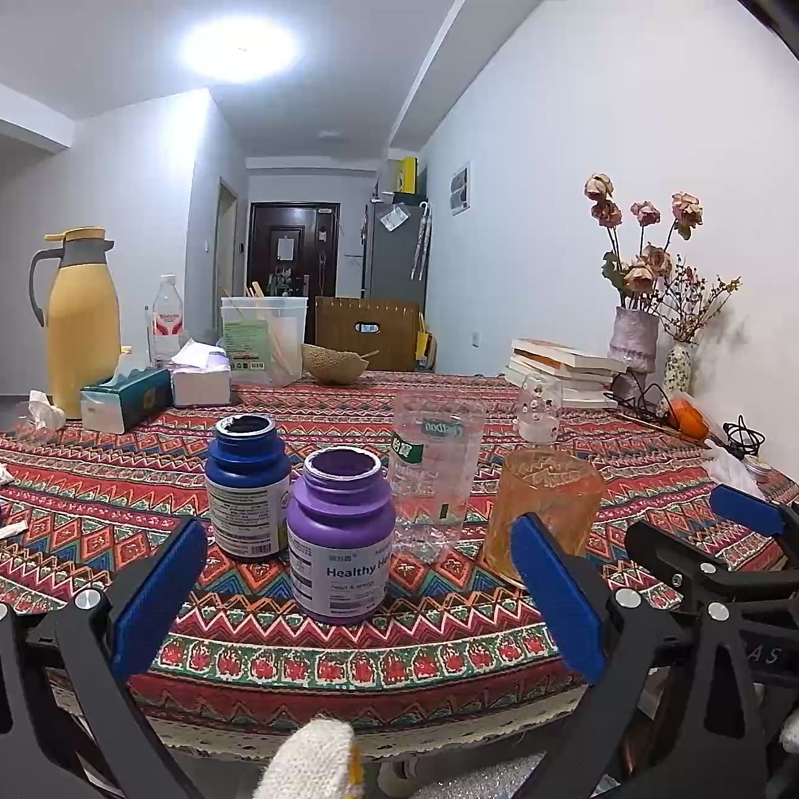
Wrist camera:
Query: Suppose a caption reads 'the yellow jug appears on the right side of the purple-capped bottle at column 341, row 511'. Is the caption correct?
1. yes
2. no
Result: 2
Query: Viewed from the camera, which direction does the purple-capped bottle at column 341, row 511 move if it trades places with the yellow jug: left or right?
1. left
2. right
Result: 1
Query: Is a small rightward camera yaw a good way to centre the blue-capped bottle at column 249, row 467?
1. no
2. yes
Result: 1
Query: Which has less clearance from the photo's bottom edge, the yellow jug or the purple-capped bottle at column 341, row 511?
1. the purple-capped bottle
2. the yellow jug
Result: 1
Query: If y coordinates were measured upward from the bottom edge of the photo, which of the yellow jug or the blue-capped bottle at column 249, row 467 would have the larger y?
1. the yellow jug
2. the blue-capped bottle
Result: 1
